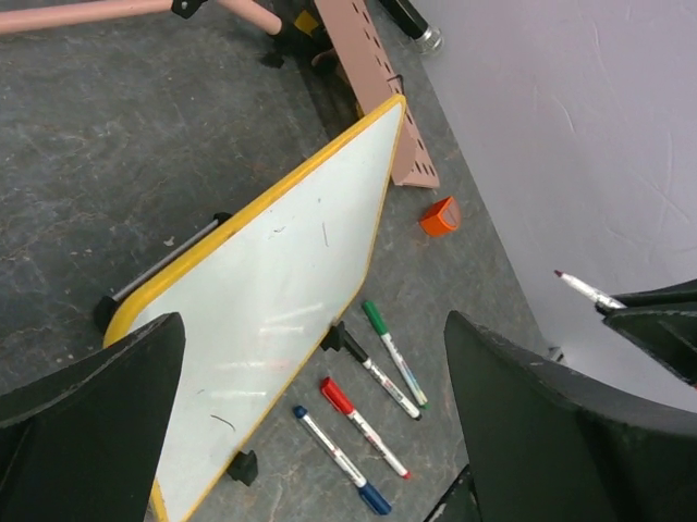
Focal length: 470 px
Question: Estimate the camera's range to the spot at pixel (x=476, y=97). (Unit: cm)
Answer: 84.5 centimeters

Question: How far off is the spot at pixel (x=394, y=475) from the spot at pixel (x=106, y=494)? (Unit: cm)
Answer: 43.5 centimeters

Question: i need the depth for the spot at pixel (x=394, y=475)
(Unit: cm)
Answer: 48.2 centimeters

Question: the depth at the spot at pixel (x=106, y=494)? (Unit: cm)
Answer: 9.4 centimeters

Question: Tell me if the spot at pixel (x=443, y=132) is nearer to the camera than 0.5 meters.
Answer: No

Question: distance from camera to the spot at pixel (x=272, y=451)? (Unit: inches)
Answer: 15.3 inches

